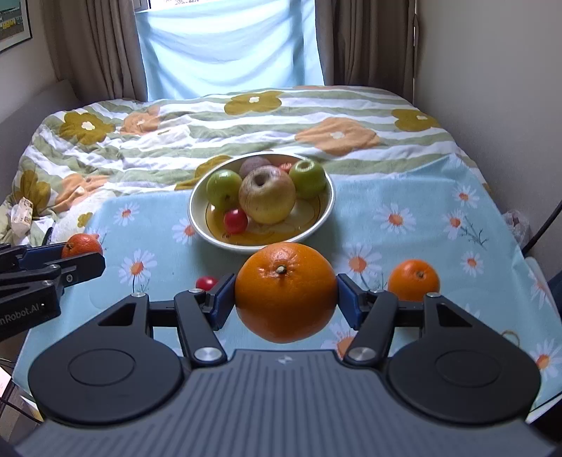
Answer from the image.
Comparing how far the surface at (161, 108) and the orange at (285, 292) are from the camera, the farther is the surface at (161, 108).
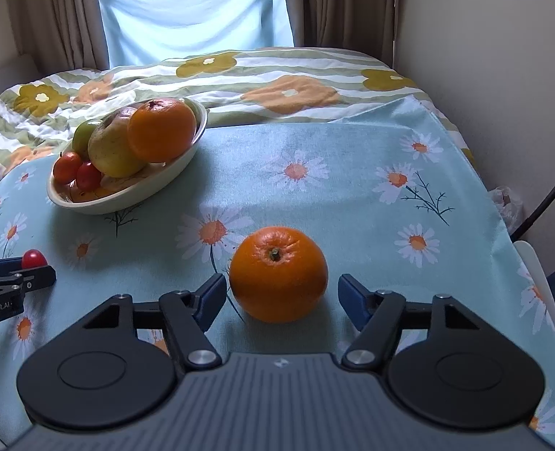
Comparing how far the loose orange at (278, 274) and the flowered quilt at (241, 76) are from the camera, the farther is the flowered quilt.
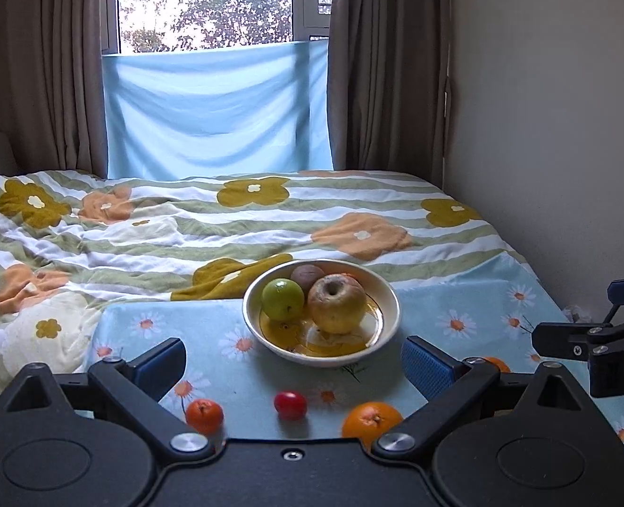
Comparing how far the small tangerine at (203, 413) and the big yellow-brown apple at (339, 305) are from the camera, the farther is the big yellow-brown apple.
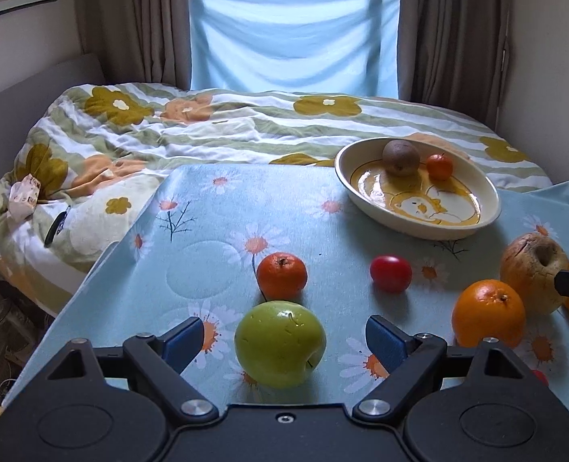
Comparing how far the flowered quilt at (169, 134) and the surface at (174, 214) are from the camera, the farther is the flowered quilt at (169, 134).
